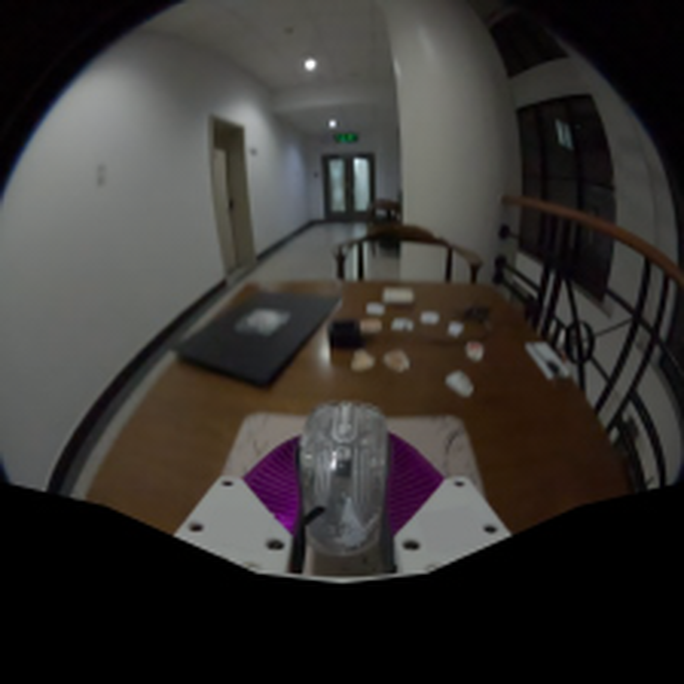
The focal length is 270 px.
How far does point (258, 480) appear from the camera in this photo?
0.11 metres

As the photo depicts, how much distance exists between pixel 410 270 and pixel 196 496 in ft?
6.03

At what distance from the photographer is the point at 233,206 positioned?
3.14 m

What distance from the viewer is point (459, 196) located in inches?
49.00

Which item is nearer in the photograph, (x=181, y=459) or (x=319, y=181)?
(x=181, y=459)

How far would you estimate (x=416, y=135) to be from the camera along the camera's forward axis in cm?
121.3

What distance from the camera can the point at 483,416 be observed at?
0.29 meters

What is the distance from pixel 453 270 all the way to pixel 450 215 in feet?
1.11

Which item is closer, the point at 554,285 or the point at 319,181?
the point at 554,285

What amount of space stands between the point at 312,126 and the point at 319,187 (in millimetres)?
1796

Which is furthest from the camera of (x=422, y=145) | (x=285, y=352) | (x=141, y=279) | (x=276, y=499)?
(x=141, y=279)

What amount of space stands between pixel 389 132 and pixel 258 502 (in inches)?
275.47

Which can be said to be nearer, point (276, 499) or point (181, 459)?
point (276, 499)

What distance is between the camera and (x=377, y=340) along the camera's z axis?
45.5 cm

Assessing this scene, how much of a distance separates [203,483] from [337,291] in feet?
1.71

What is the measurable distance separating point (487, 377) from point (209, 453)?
1.282 feet

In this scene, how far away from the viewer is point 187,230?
2069 mm

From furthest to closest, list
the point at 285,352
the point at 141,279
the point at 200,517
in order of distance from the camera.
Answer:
the point at 141,279
the point at 285,352
the point at 200,517

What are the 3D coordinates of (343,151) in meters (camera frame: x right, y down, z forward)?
(0.024, -4.738, 5.435)

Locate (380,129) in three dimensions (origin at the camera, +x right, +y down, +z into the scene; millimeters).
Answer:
(896, -5035, 4814)

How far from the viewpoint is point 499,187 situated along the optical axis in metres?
1.13

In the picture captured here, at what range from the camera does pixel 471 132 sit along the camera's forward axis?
0.98 m

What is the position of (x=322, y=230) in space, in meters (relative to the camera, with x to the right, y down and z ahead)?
(-0.484, -2.623, 5.968)
